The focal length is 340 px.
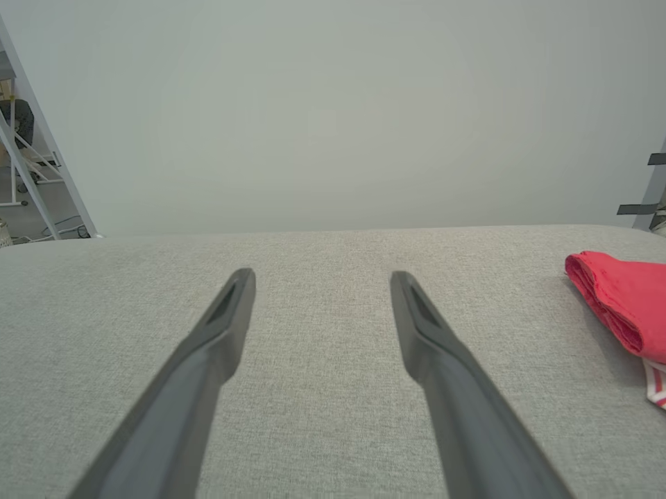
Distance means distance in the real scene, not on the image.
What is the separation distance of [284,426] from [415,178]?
0.532 m

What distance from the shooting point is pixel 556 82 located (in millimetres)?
546

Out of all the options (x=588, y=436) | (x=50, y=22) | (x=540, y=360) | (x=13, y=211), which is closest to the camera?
(x=588, y=436)

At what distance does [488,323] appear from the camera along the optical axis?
0.949 ft

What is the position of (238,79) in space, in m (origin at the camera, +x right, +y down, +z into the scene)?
(-0.169, -0.304, 0.594)

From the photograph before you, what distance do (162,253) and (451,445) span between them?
0.455 meters

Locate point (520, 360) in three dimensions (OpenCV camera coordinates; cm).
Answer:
(13.6, 8.1, 25.5)

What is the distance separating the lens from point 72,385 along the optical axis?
25.4cm

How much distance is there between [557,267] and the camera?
1.171 feet

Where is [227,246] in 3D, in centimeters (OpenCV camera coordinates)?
(-14.2, -0.4, 45.0)

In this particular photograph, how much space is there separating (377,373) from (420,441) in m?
0.054

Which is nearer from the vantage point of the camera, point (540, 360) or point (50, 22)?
point (540, 360)

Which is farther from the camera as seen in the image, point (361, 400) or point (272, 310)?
point (272, 310)

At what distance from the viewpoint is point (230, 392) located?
24.3 cm

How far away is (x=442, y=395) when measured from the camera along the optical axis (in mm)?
72

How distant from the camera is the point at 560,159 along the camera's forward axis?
1.990ft

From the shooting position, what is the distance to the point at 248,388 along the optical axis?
0.245m

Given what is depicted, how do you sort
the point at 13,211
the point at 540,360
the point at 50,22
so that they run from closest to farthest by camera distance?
the point at 540,360 → the point at 50,22 → the point at 13,211

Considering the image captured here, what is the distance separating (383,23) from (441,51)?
0.100 meters

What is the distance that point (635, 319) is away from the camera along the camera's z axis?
0.228 meters

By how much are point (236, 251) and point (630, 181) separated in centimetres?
68.3

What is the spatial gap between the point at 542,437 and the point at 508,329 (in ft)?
0.297
